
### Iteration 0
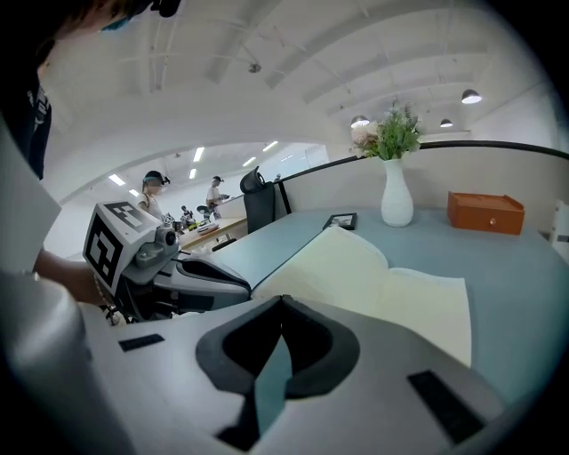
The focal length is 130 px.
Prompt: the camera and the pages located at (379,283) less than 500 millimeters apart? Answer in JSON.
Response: {"estimate": true}

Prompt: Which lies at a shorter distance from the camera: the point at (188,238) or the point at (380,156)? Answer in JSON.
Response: {"estimate": "point at (380,156)"}


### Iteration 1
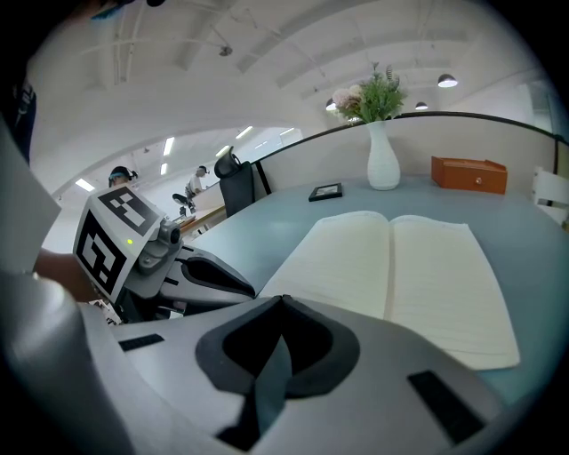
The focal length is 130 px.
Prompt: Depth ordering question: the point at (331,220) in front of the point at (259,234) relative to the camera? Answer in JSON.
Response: {"estimate": true}

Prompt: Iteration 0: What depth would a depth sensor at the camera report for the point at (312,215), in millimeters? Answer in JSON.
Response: {"estimate_mm": 723}

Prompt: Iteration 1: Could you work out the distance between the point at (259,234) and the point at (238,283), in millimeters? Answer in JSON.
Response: {"estimate_mm": 211}

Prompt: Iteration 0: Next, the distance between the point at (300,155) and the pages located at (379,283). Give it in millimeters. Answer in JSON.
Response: {"estimate_mm": 5864}

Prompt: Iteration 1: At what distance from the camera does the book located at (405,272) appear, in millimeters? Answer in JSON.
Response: {"estimate_mm": 115}

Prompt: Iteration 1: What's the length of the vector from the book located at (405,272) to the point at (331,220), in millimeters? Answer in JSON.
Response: {"estimate_mm": 177}

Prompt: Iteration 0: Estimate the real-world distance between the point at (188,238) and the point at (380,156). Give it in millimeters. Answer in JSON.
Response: {"estimate_mm": 1661}

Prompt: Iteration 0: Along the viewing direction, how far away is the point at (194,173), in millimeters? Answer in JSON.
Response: {"estimate_mm": 4272}

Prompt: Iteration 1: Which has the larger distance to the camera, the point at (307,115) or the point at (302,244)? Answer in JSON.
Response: {"estimate": "point at (307,115)"}

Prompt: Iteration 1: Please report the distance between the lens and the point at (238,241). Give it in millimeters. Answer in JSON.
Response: {"estimate_mm": 365}

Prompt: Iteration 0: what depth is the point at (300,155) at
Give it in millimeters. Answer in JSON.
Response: {"estimate_mm": 5085}

